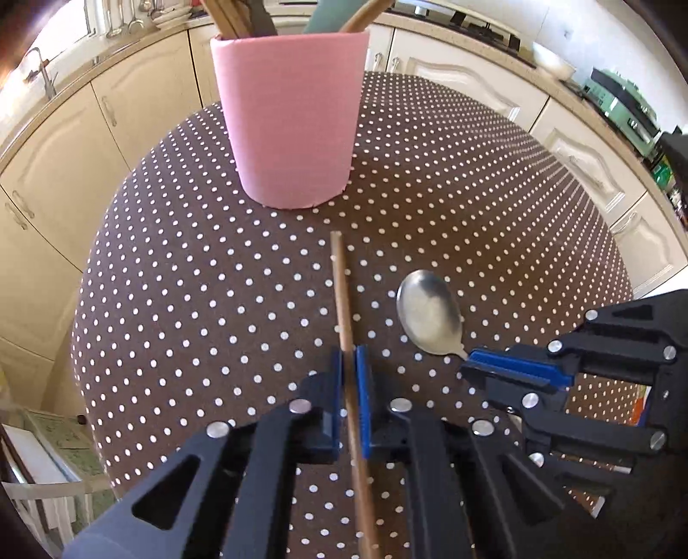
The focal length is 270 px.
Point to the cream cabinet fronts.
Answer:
[51, 142]

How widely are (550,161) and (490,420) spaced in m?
0.35

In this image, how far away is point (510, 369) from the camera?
101 millimetres

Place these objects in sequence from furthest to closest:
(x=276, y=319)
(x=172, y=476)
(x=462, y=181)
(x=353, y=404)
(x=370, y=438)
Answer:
(x=462, y=181)
(x=276, y=319)
(x=353, y=404)
(x=370, y=438)
(x=172, y=476)

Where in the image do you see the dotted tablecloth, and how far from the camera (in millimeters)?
(180,301), 128 millimeters

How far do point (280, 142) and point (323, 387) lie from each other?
0.11 metres

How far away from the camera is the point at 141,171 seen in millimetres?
170

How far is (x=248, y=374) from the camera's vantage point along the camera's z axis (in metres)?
0.12

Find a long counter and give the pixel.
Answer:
(446, 35)

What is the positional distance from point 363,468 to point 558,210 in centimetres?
29.2

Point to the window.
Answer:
(63,27)

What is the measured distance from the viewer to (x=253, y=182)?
5.71 inches

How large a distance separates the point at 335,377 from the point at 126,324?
0.429 feet

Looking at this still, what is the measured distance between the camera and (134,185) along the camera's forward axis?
6.32 inches

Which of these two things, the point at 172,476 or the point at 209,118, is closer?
the point at 172,476

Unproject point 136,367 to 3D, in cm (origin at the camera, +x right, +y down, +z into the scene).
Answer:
(-11.7, 4.4, 10.8)

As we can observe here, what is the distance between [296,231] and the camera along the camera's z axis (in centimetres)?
15.4

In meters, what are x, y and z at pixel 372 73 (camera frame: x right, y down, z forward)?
(0.037, -0.303, 0.282)

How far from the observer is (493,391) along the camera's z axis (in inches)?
4.01

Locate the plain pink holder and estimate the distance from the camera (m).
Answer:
(292, 120), 0.103 m

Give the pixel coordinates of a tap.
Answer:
(43, 72)

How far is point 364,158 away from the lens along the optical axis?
0.19 m

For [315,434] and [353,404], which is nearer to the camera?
[315,434]
